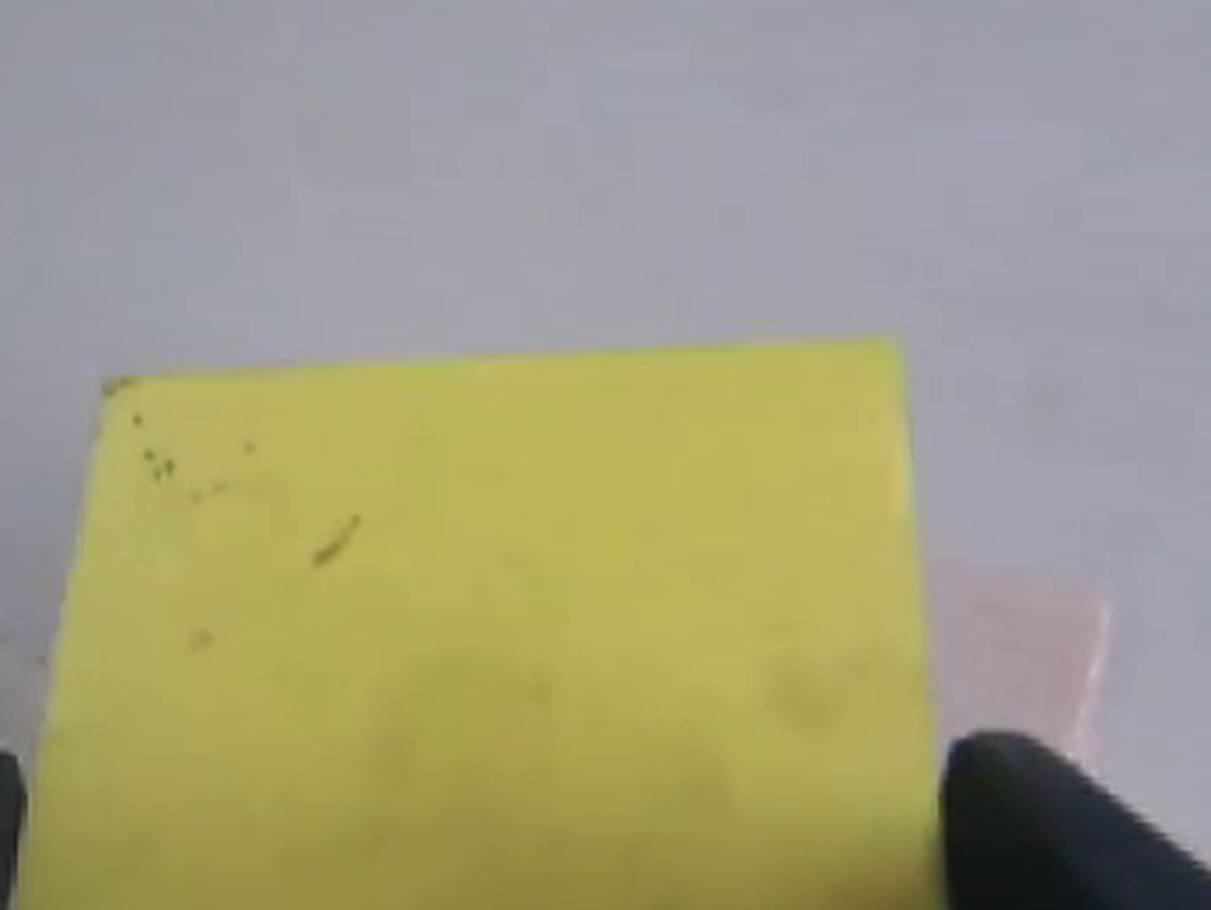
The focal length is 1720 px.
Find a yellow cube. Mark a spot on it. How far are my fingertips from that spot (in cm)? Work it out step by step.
Where the fingertips would meet: at (482, 877), depth: about 12.0 cm
Yellow cube: at (477, 897), depth: about 10.5 cm
Ahead = object depth - fingertip depth = 10.5 - 12.0 = -1.5 cm
Right of the fingertips: about 0.0 cm
Down from the fingertips: about -0.3 cm
Straight-line distance = sqrt(ahead^2 + right^2 + down^2) = sqrt((-1.5)^2 + 0.0^2 + (-0.3)^2) = 1.5 cm
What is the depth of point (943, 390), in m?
0.36
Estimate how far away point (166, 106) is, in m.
0.47
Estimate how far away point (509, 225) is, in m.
0.41
